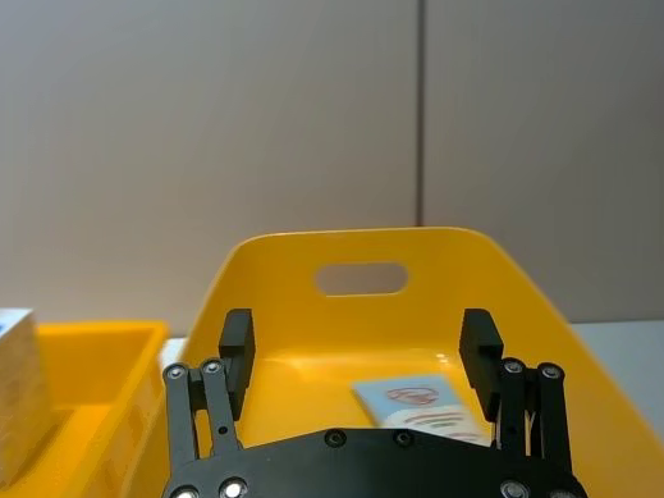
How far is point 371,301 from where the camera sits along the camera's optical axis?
0.435 m

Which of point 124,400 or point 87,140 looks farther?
point 87,140

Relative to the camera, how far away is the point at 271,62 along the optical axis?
0.399 metres

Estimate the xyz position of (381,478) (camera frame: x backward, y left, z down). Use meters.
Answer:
(-0.113, -0.011, 0.051)

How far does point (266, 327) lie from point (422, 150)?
202 millimetres

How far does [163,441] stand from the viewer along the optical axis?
22.1cm

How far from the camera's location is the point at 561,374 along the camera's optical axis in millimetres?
148

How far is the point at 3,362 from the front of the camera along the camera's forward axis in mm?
316

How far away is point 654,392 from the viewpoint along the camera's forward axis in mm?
400

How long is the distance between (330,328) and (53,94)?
305 millimetres

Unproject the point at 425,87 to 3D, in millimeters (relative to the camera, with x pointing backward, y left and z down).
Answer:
(-407, -77, -133)

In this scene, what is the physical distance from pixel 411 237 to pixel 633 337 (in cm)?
23.8

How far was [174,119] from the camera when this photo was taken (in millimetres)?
416

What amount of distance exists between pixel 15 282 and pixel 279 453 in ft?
1.512

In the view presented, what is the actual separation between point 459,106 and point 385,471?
1.166ft

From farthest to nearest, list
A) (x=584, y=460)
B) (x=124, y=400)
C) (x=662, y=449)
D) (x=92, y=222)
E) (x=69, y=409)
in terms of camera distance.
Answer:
(x=92, y=222)
(x=69, y=409)
(x=124, y=400)
(x=584, y=460)
(x=662, y=449)

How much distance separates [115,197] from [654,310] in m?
0.518

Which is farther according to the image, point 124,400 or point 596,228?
point 596,228

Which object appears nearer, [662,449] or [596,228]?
[662,449]

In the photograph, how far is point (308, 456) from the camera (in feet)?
0.389

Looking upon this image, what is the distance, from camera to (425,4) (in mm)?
382

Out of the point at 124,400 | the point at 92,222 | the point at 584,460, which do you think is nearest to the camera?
the point at 584,460

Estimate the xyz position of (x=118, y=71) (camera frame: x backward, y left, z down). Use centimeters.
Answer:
(-39.9, 17.4, -14.5)
